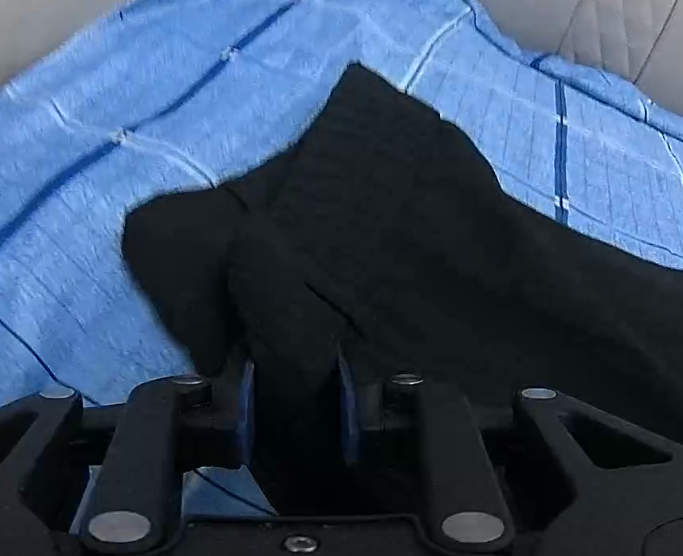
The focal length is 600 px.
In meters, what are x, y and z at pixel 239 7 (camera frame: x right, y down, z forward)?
(-0.069, -0.183, 0.377)

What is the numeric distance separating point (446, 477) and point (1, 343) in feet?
0.53

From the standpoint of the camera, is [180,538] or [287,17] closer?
[180,538]

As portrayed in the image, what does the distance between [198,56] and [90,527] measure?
31.2cm

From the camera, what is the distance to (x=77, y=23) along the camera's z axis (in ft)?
1.00

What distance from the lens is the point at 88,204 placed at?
0.708 feet

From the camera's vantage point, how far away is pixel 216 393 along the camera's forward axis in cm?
10.5

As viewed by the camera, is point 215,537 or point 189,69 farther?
point 189,69

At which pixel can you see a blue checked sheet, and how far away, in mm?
(60, 199), 213 mm

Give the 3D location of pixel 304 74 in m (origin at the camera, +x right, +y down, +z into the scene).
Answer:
(-0.020, -0.115, 0.328)

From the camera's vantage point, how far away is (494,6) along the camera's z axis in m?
0.52

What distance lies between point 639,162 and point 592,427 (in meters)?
0.36

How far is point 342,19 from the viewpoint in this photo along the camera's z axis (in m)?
0.39

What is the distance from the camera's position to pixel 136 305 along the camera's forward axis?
0.20m

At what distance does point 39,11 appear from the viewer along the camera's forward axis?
0.28 meters

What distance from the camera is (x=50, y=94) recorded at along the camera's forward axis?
0.872ft

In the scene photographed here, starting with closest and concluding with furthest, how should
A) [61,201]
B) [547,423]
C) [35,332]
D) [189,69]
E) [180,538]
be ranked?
[180,538] → [547,423] → [35,332] → [61,201] → [189,69]

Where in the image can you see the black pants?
(425,223)

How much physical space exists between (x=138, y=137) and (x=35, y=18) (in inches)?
4.35
